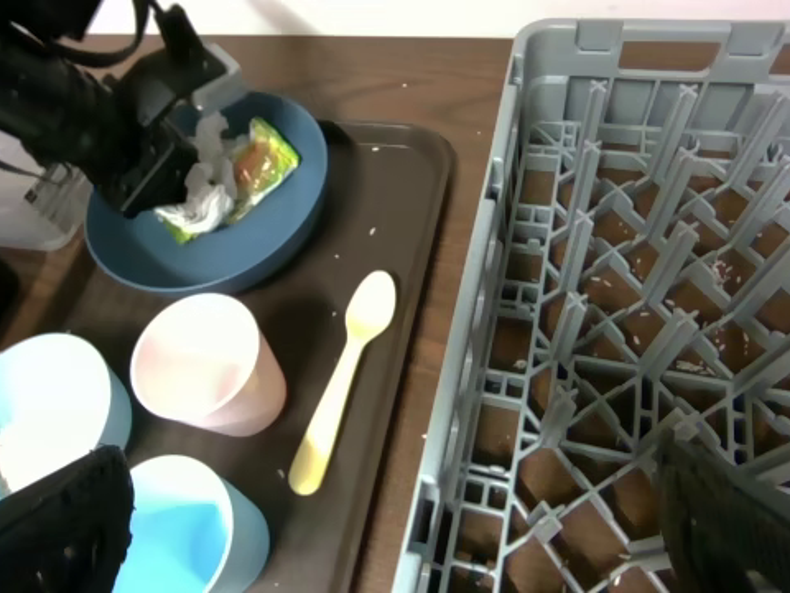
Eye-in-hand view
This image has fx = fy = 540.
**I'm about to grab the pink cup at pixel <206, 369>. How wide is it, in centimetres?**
I'd put it at 9.0 centimetres.

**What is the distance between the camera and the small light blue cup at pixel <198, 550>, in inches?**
Looks like 12.9 inches.

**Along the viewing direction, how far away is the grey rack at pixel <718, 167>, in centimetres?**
I'd say 38.4 centimetres.

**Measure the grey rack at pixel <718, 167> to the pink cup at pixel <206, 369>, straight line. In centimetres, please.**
Best guess: 38.6 centimetres.

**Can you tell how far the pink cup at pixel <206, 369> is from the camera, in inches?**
It's 13.5 inches away.

